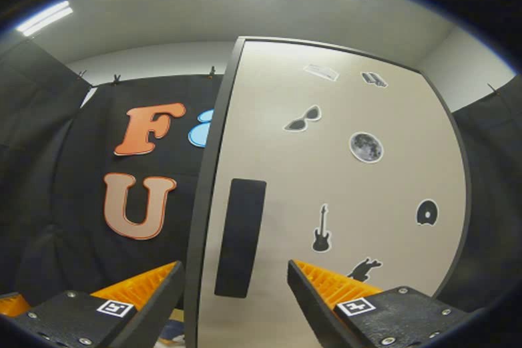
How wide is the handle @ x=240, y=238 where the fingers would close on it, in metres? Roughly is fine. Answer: 0.03
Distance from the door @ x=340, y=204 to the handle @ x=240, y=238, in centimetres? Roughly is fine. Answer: 11
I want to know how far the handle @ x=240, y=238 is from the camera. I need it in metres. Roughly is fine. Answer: 0.18
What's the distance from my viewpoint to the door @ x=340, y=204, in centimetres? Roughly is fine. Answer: 20
